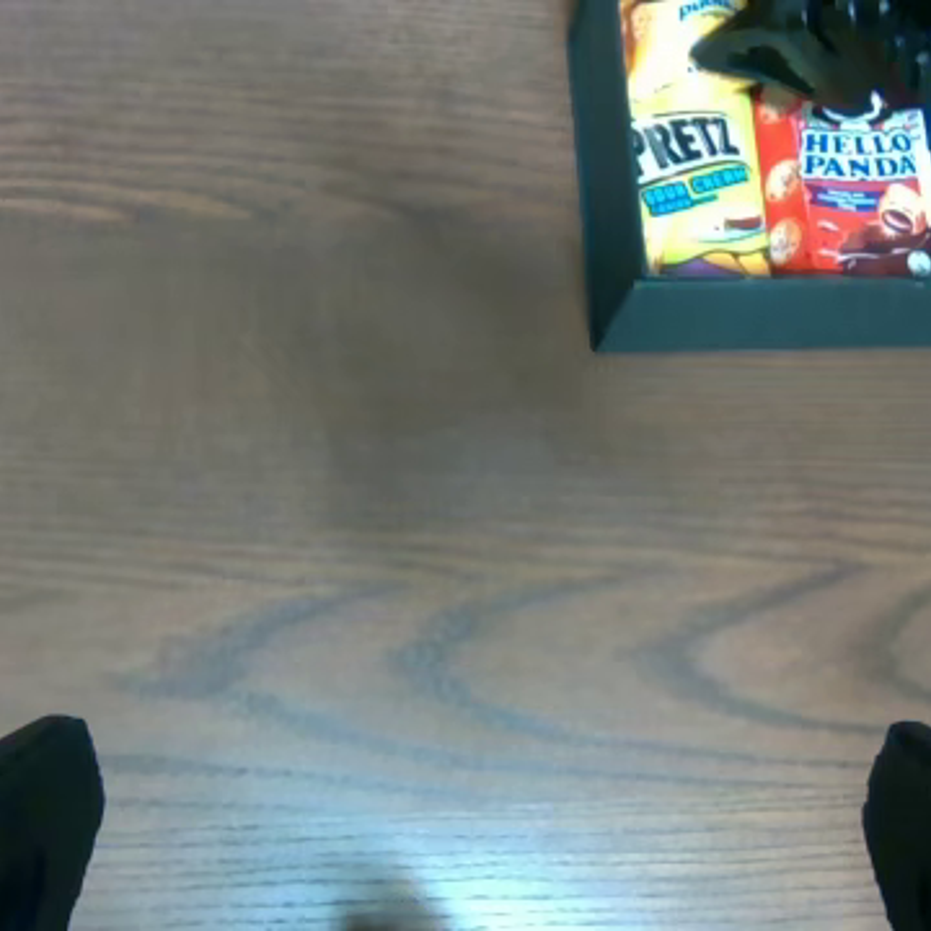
**Question:** Along the approach vector, what's the offset from the TCP to the yellow packet, in mm? No need to be exact.
**Answer:** ~367 mm

**Question:** Give me the side offset to the yellow packet, measured from the fingertips. (Unit: mm) No need to be exact.
**Answer:** 104 mm right

**Question:** The yellow packet: does the gripper go up or down in its camera picture to point straight at it?
**Answer:** Up

